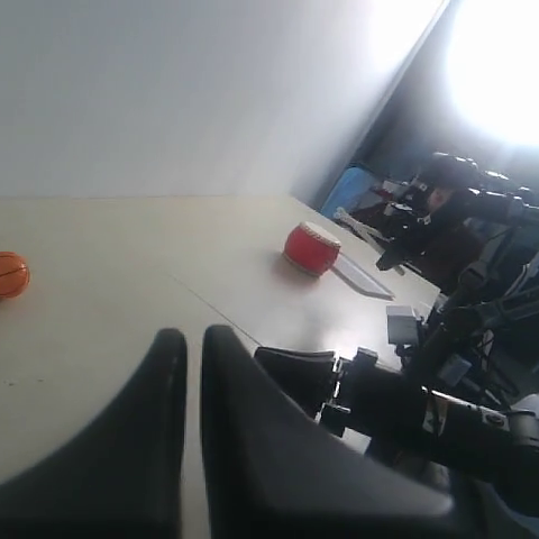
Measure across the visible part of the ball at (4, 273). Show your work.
True size: about 5.8 cm
Endpoints: (4, 252), (4, 298)
Size in pixels = 298 - 252 = 46 px
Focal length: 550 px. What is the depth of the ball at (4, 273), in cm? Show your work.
Depth = focal length * true size / size in pixels = 550 * 5.8 / 46 = 69.3 cm
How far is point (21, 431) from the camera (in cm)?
53.1
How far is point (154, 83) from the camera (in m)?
1.06
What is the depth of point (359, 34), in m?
1.67
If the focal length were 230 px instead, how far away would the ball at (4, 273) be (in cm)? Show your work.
Depth = focal length * true size / size in pixels = 230 * 5.8 / 46 = 29.0 cm
